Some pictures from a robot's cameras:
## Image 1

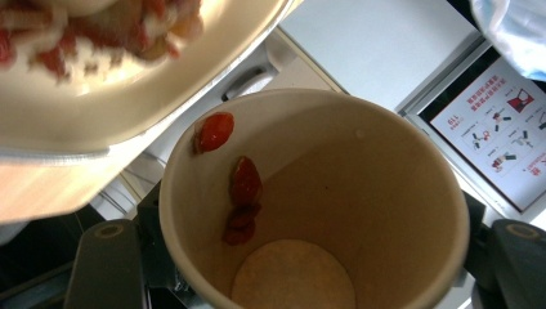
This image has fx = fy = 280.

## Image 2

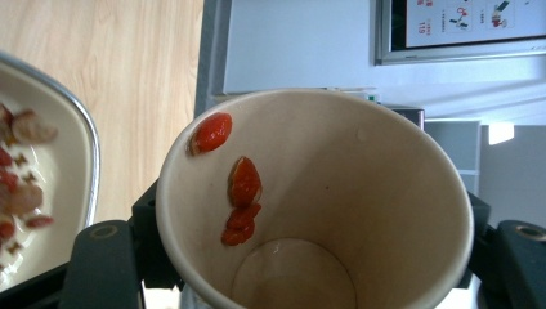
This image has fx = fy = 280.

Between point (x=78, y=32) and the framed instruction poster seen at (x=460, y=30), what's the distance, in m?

1.48 m

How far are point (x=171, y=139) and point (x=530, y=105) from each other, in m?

Just about 1.87 m.

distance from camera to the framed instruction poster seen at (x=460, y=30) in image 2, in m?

Approximately 1.24 m.

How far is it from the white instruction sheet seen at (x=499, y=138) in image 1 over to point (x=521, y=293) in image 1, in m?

They're about 1.64 m apart.

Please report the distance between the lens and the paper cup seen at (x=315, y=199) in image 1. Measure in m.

Approximately 0.14 m.

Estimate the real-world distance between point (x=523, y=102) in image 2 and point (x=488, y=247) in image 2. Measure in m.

About 1.88 m, straight-line.

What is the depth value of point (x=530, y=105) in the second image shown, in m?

The depth is 1.47 m.

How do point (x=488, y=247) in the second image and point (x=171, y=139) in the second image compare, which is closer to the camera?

Point (x=488, y=247) in the second image.

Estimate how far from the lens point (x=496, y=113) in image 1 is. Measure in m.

Depth: 1.33 m.

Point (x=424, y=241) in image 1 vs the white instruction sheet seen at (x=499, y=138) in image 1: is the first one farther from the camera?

no

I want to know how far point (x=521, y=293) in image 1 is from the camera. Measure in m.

Approximately 0.05 m.

